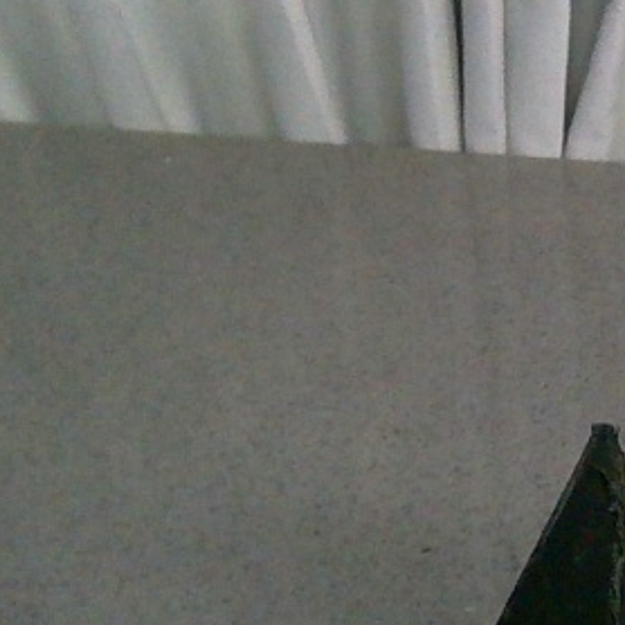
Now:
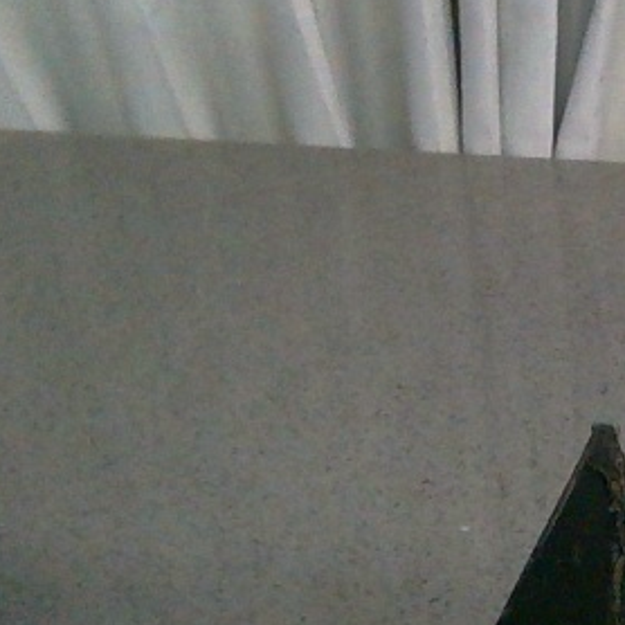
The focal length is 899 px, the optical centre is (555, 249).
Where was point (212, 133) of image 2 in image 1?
[193, 126]
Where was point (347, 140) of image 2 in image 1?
[339, 135]
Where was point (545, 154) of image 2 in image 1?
[554, 152]
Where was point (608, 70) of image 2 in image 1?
[624, 67]
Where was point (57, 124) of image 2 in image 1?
[25, 115]
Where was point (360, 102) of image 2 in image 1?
[355, 96]
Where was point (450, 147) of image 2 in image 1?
[451, 144]
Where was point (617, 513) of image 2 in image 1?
on the gripper
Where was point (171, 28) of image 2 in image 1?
[149, 16]
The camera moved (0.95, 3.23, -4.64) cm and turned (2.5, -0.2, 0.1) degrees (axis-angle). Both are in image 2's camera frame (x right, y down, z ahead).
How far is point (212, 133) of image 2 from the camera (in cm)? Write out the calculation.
Match in image 1: (193, 126)
Lens distortion: small
With the camera's turn undone = (193, 126) rotated by (-2.5, 0.2, -0.1) degrees = (198, 167)
Parallax in y = 167 - 133 = 34 px
Pixels from centre = 167 - 249 = -82 px
Depth = (focal length × move down - pixels from centre × move ahead) / parallax = (899 × 3.23 - (-82) × (-4.64)) / 34 = (2903.77 - 380.48) / 34 = 2523.29 / 34 = 74.2 cm
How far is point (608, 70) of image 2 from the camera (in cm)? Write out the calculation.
Match in image 1: (624, 67)
Lens distortion: small
With the camera's turn undone = (624, 67) rotated by (-2.5, 0.2, -0.1) degrees = (626, 107)
Parallax in y = 107 - 70 = 37 px
Pixels from centre = 107 - 249 = -142 px
Depth = (focal length × move down - pixels from centre × move ahead) / parallax = (899 × 3.23 - (-142) × (-4.64)) / 37 = (2903.77 - 658.88) / 37 = 2244.89 / 37 = 60.7 cm
